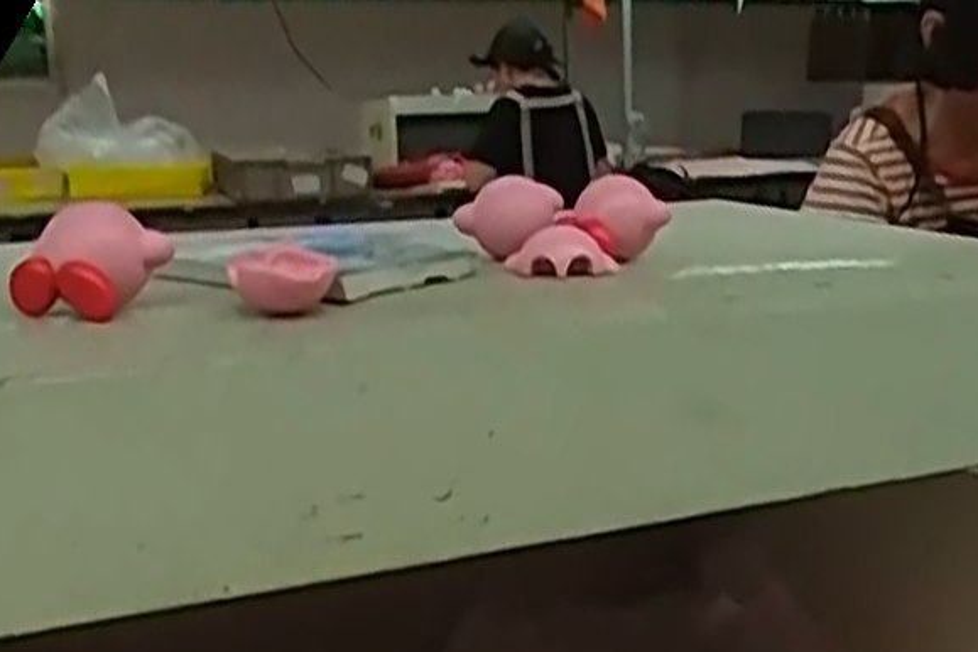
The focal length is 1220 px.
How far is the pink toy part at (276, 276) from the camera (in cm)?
33.6
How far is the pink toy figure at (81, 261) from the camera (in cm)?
33.3
